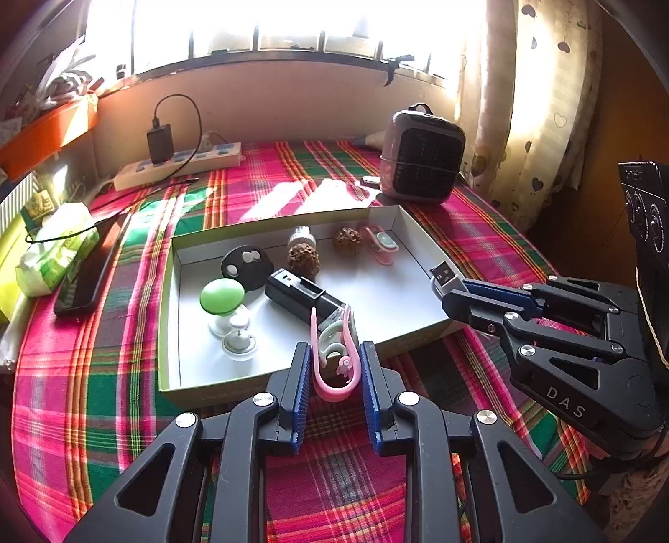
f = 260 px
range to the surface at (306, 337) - 19.0 centimetres
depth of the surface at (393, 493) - 11.9 centimetres
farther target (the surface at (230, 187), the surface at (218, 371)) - the surface at (230, 187)
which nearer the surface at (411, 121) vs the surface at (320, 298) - the surface at (320, 298)
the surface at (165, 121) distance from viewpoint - 37.9 centimetres
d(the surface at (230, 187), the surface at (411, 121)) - 26.6 centimetres
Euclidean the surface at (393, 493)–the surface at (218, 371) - 14.4 centimetres
